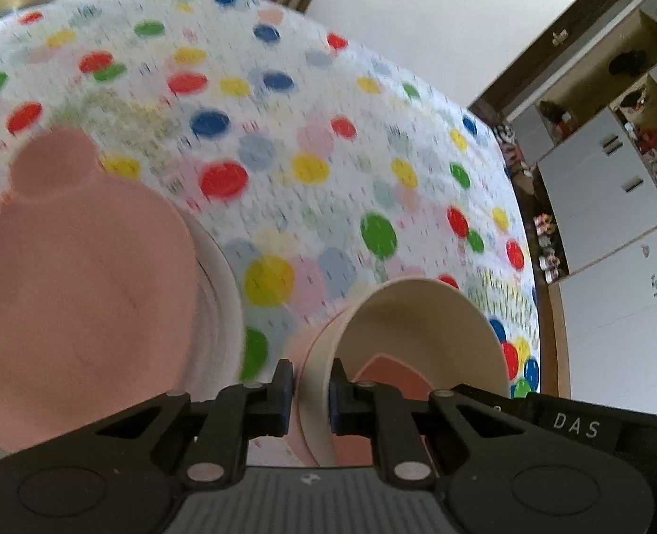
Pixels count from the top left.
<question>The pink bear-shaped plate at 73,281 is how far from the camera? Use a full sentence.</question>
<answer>The camera is separated from the pink bear-shaped plate at 73,281 by 7.7 inches.</answer>
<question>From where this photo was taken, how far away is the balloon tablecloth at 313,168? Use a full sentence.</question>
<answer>By my estimate, the balloon tablecloth at 313,168 is 14.6 inches from the camera.</answer>
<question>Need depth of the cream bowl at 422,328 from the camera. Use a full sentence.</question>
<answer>Seen from the camera, the cream bowl at 422,328 lies at a depth of 7.6 inches.</answer>
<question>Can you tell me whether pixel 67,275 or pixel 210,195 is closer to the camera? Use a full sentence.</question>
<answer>Between pixel 67,275 and pixel 210,195, the one closer to the camera is pixel 67,275.</answer>
